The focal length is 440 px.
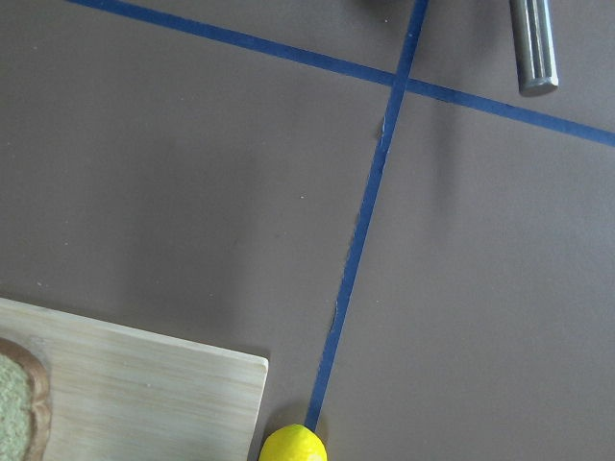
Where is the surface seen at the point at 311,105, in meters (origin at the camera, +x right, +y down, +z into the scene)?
(0.002, -0.096, 0.343)

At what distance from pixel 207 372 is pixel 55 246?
154 millimetres

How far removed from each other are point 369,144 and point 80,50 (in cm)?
23.2

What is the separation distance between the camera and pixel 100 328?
33.8 centimetres

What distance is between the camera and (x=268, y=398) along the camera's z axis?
357 mm

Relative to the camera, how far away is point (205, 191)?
1.135 feet

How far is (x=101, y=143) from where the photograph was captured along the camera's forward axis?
1.121ft

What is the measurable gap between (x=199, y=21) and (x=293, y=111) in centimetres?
9.8

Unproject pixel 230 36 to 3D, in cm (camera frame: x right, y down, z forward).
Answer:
(-6.0, -14.7, 33.9)

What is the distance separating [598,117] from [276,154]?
0.840ft

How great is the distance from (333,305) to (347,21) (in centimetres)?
22.1

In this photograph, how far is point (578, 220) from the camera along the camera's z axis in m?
0.355

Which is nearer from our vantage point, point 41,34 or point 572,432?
point 41,34

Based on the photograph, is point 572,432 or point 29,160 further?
point 572,432

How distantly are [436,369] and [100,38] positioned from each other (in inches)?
14.52

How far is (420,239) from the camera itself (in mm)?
353

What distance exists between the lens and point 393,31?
0.342 metres

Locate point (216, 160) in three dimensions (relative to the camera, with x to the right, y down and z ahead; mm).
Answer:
(-71, -53, 345)

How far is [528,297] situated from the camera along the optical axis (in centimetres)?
35.8

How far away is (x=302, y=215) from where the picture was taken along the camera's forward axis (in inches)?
13.74
